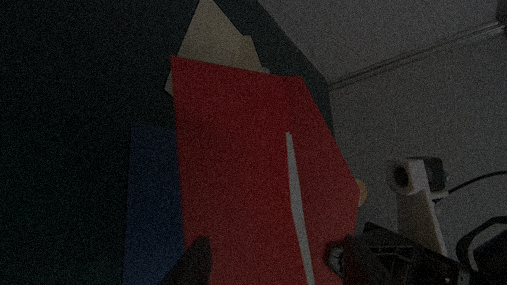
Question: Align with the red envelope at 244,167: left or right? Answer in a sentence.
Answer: Relative to the gripper, the red envelope at 244,167 is on the left.

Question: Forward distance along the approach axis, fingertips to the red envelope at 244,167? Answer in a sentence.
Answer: Counting only the direction the gripper points, the red envelope at 244,167 is ahead of the jaw tips by 7.1 cm.

